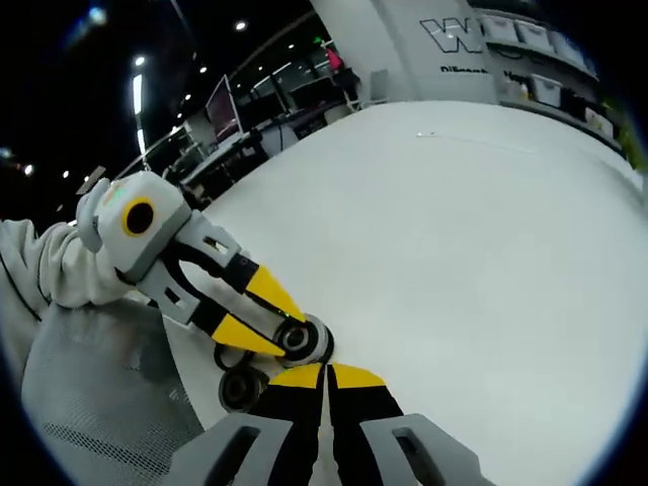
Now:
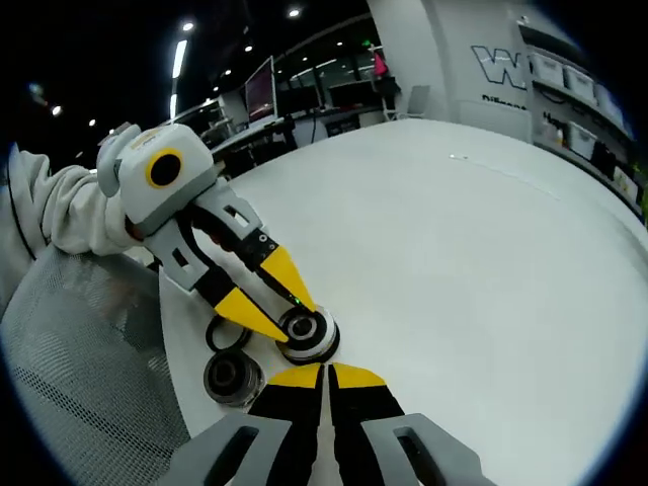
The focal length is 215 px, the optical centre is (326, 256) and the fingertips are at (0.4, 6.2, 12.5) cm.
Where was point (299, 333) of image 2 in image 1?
[293, 344]
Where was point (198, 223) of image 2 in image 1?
[184, 256]
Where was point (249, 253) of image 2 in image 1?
[234, 278]
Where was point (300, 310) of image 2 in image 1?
[291, 322]
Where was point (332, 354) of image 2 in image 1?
[330, 356]
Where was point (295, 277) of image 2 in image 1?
[280, 293]
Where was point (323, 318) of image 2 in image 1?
[314, 326]
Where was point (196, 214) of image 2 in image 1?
[179, 250]
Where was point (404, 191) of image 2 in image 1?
[376, 181]
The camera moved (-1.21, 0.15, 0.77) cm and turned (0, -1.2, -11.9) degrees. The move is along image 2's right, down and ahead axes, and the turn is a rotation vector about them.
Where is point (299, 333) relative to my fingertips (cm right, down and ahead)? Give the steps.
Same point in image 1: (293, 344)
Lens distortion: too large to triangulate
Estimated depth ≈ 13.1 cm
Right of the camera ≈ -1.8 cm
Down from the camera ≈ 5.0 cm
From the fingertips = (right, down, depth) - fingertips = (-1.8, 5.0, 13.1) - (0.4, 6.2, 12.5) = (-2.2, -1.2, 0.6) cm
Is that point where the fingertips would close? maybe
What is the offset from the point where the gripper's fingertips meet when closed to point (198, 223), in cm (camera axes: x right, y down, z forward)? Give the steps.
Same point in image 1: (184, 256)
Lens distortion: too large to triangulate
Estimated depth ≈ 15.3 cm
Right of the camera ≈ -10.5 cm
Down from the camera ≈ -2.8 cm
From the fingertips = (right, down, depth) - fingertips = (-10.5, -2.8, 15.3) - (0.4, 6.2, 12.5) = (-10.9, -9.0, 2.8) cm
Is that point where the fingertips would close? no
